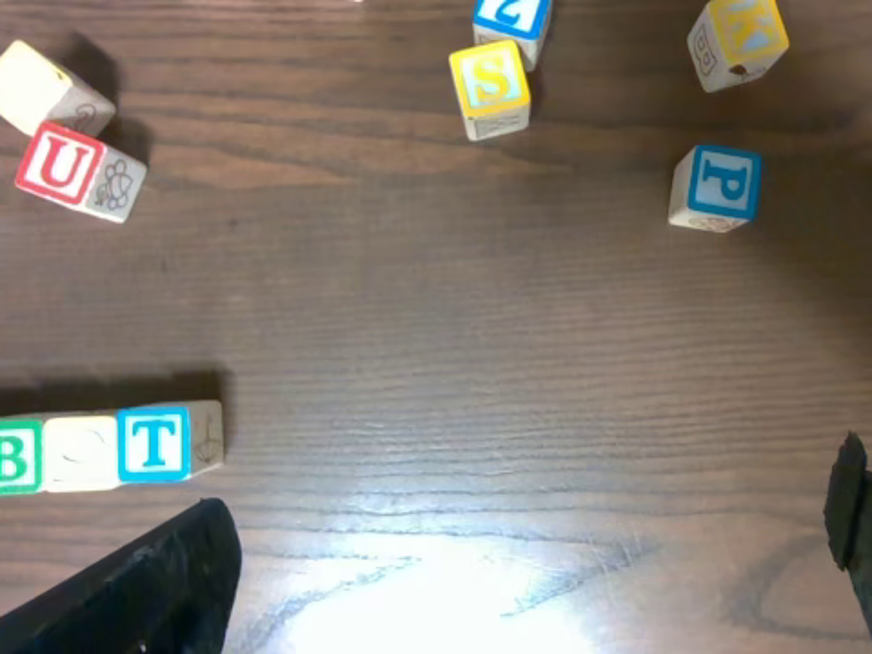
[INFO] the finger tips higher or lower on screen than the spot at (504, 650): higher
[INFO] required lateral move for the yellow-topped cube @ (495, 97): left
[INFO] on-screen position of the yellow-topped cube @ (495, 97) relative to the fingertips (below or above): above
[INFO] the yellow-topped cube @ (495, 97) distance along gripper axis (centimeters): 20
